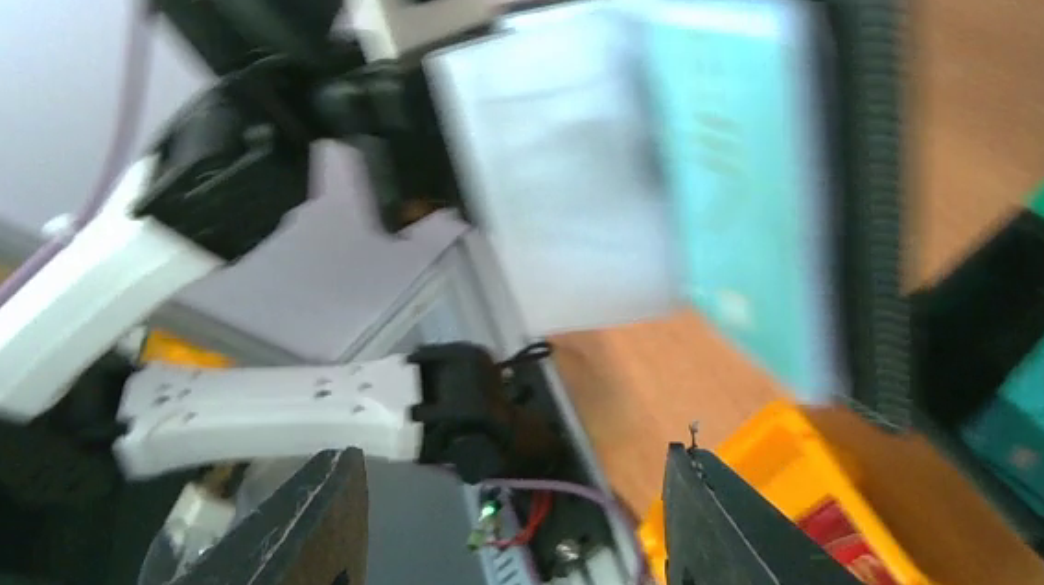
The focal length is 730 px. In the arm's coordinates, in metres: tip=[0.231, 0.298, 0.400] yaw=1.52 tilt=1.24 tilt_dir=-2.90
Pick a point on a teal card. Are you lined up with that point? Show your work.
Teal card: at (748, 199)
Where the gripper would land if it went straight down: below the picture
Error right in the picture ≈ 0.020 m
Error up in the picture ≈ 0.082 m
Picture right, in the arm's axes = (cos(yaw), sin(yaw)) = (cos(1.52), sin(1.52)) = (0.051, 0.999)
Picture up, in the arm's axes = (-sin(yaw), cos(yaw)) = (-0.999, 0.051)
Move = error right * picture right + error up * picture up = 0.020 * (0.051, 0.999) + 0.082 * (-0.999, 0.051) = (-0.081, 0.024) m
Goal = tip + move = (0.231, 0.298) + (-0.081, 0.024) = (0.150, 0.322) m
Distance to move = sqrt((-0.081)^2 + 0.024^2) = 0.084 m
Lined up (within 0.02 m)? 0.084 >= 0.02, so no
